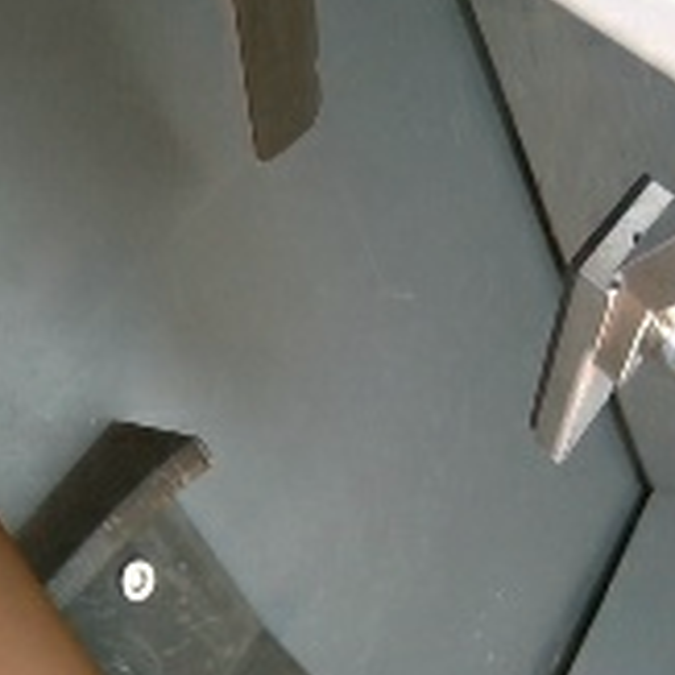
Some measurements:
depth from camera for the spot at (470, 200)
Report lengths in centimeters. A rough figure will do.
31
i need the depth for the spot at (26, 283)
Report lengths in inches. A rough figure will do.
8
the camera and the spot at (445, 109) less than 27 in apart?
Yes
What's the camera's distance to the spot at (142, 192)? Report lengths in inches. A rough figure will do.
9
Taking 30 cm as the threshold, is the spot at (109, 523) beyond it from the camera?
No
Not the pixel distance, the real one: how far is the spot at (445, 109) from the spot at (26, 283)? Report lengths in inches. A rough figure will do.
7
